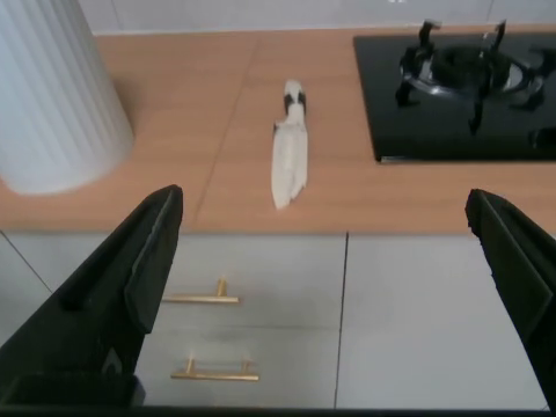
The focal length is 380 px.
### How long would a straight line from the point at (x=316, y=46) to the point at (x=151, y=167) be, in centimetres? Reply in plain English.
Going straight from the point at (x=316, y=46) to the point at (x=151, y=167) covers 36.6 centimetres.

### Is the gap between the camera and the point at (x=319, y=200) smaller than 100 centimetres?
yes

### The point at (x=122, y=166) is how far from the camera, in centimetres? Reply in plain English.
The range from the camera to the point at (x=122, y=166) is 45.6 centimetres.

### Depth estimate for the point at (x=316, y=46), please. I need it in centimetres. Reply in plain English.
In this image, the depth of the point at (x=316, y=46) is roughly 63.7 centimetres.

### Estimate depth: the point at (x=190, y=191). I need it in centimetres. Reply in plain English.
The point at (x=190, y=191) sits 41.2 centimetres from the camera.

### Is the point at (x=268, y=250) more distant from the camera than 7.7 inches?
yes

